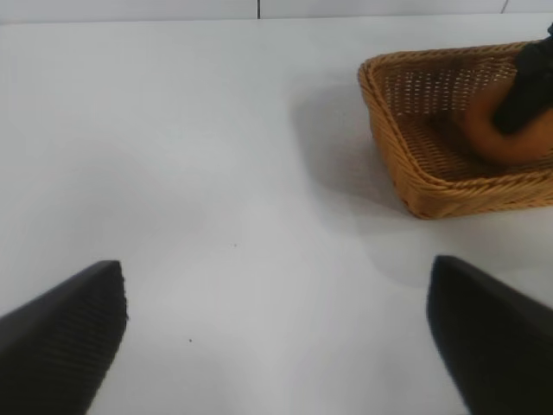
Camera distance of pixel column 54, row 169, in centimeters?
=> 47.7 centimeters
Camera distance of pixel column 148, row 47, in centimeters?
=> 62.1 centimeters
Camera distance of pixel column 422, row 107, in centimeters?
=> 52.6 centimeters
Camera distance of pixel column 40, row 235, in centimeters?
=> 42.5 centimeters
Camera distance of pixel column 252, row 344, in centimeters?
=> 36.6 centimeters
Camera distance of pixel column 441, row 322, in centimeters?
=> 11.7 centimeters
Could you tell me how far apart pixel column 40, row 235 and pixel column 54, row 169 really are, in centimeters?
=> 8.4 centimeters
